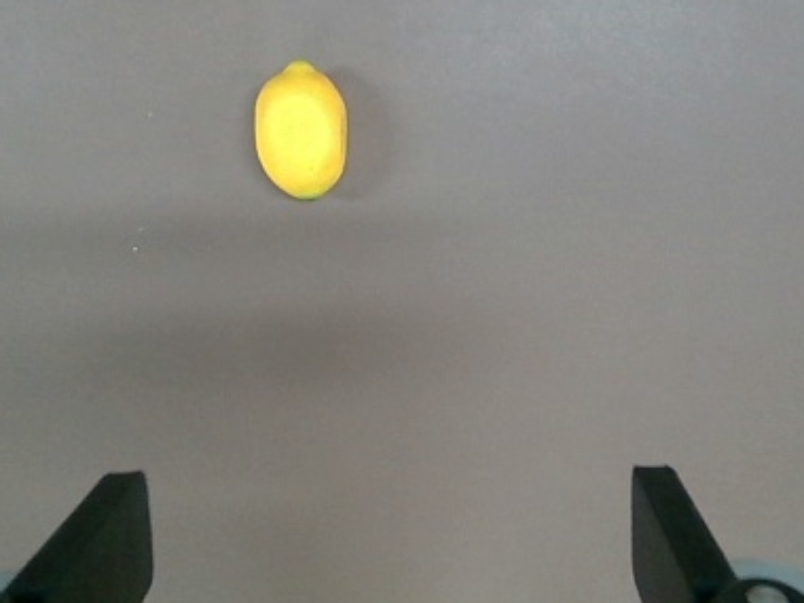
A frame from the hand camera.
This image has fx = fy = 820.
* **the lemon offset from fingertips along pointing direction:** 37 centimeters
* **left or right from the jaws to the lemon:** left
